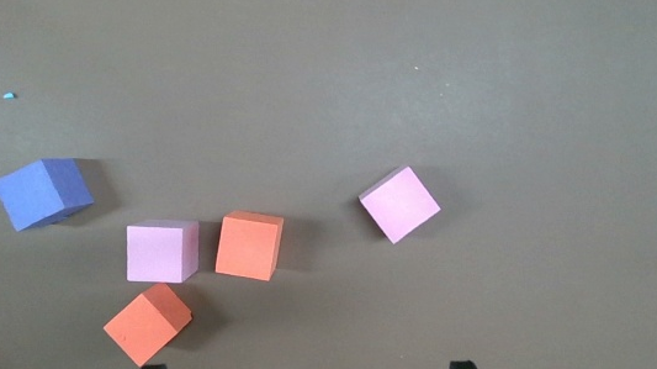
> With pixel rows counted downward from the top edge, which has the smaller row number, the orange block seen at (x=150, y=321) or the pink block seen at (x=397, y=201)?
the pink block
> Suppose a haze effect is added that grows stronger toward the bottom of the picture; which of the pink block seen at (x=397, y=201) or the orange block seen at (x=150, y=321) looks hazier?
the orange block
> Which is horizontally closer to the left edge of the image, the orange block seen at (x=150, y=321) or the pink block seen at (x=397, y=201)?
the orange block
> Would moving the pink block seen at (x=397, y=201) a bit to the right, as the camera sees it, bring it sideways closer to the orange block seen at (x=150, y=321)?
no
